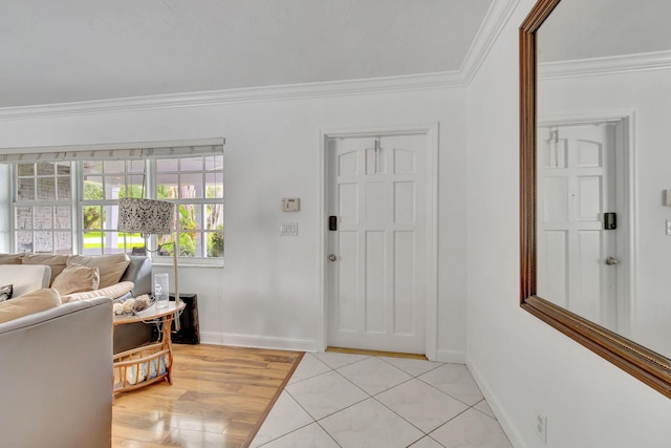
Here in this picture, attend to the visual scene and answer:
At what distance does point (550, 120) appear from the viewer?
1.18 metres

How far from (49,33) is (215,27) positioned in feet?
3.33

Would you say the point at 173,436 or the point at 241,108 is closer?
the point at 173,436

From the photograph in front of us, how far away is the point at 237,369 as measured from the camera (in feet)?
7.68

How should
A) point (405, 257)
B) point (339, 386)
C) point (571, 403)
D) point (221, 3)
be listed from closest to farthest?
point (571, 403), point (221, 3), point (339, 386), point (405, 257)

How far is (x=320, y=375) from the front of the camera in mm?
2252

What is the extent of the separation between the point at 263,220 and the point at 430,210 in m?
1.43

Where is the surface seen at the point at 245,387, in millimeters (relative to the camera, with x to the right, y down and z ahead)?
(-617, 1127, 2094)

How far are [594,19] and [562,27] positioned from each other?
0.20 metres

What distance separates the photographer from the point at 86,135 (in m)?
2.99

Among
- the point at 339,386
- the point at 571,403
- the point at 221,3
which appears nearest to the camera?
the point at 571,403

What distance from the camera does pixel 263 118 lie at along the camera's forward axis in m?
2.69

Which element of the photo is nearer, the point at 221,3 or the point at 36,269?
the point at 221,3

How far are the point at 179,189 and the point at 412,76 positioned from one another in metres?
2.40

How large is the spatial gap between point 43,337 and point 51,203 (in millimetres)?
2960

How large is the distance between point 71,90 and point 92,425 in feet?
9.10

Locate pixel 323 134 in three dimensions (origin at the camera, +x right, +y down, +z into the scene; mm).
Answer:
(-102, -758, 2584)

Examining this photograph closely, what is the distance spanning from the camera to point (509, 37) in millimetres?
1578

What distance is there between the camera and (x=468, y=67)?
2189 millimetres

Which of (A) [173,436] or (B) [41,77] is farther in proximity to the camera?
(B) [41,77]

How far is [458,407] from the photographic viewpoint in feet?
6.10

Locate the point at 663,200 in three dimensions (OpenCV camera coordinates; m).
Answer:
(0.76, -0.05, 0.70)

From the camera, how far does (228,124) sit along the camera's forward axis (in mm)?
2756
